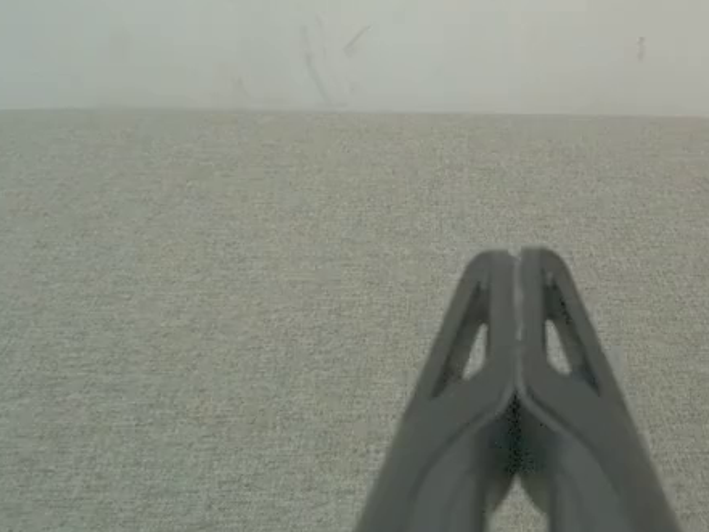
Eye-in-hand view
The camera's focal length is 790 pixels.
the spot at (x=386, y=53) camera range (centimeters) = 61.3
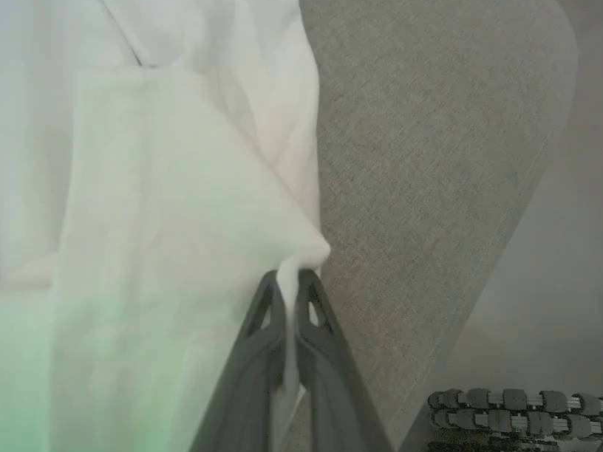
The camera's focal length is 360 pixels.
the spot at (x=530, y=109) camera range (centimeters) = 23.0
